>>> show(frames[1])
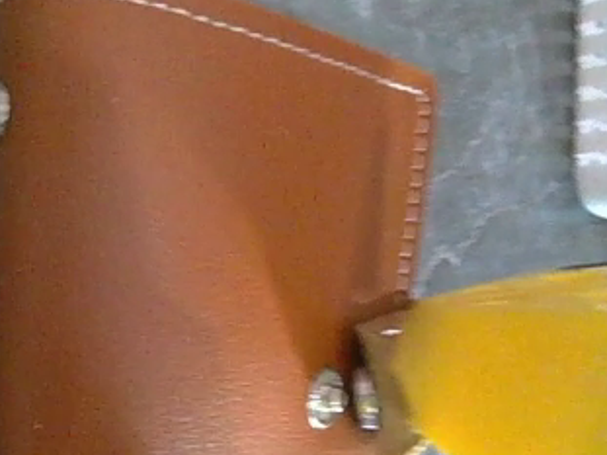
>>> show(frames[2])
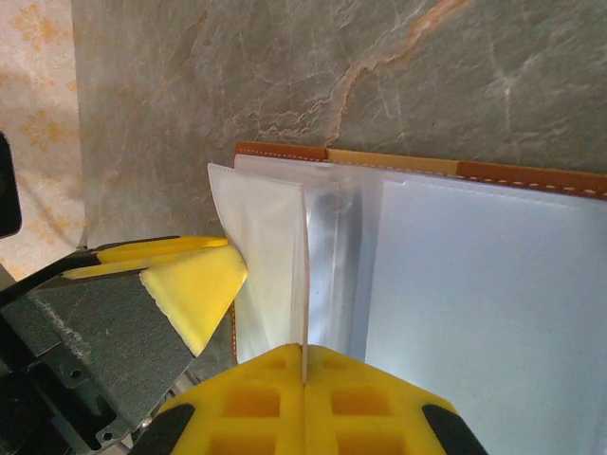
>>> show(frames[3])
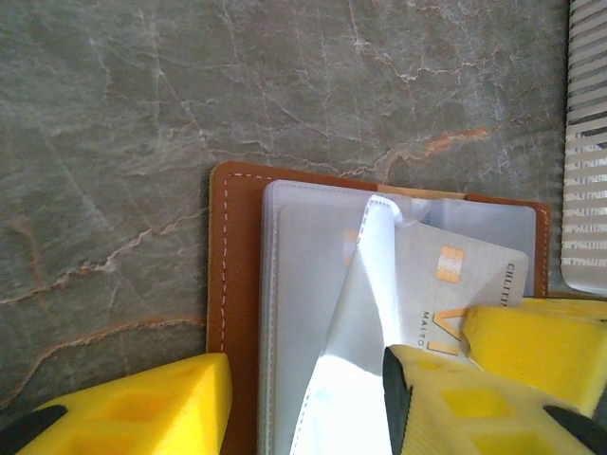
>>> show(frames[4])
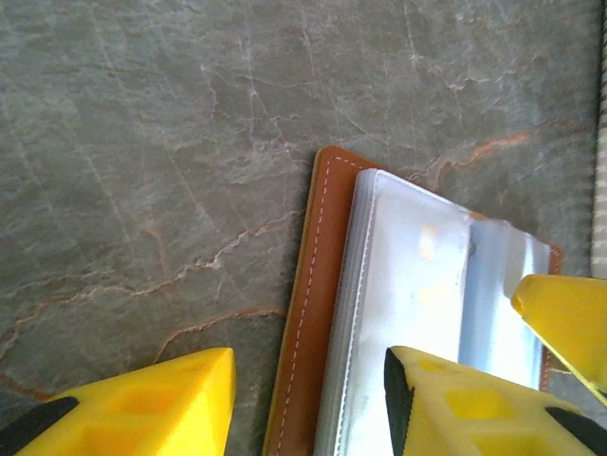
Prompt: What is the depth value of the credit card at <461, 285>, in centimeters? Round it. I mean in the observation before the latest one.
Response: 12 centimeters

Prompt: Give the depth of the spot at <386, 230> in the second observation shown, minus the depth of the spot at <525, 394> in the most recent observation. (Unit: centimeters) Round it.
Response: 3 centimeters

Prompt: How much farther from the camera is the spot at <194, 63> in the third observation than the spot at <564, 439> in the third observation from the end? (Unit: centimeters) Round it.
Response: 2 centimeters

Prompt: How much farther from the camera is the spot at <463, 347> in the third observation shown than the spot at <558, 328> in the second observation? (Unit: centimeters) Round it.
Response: 5 centimeters

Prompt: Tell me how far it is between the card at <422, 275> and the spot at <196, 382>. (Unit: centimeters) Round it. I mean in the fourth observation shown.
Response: 8 centimeters

